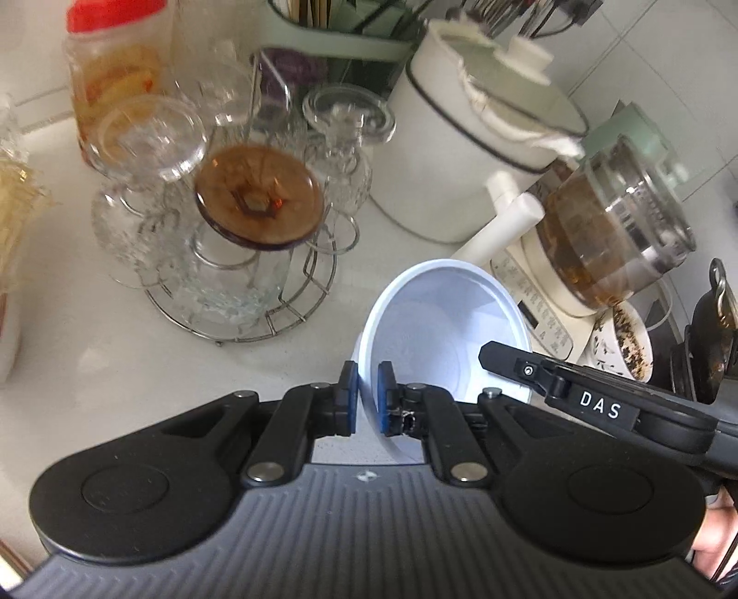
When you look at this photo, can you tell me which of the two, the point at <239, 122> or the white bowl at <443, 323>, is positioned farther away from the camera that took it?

the white bowl at <443, 323>

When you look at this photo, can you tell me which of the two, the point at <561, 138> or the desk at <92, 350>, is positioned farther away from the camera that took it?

the point at <561, 138>

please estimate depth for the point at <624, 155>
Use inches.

roughly 9.7 in

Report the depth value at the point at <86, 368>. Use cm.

roughly 18.0 cm

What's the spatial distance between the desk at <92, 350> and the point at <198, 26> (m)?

roughly 0.283 m

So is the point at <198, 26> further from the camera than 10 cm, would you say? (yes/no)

yes

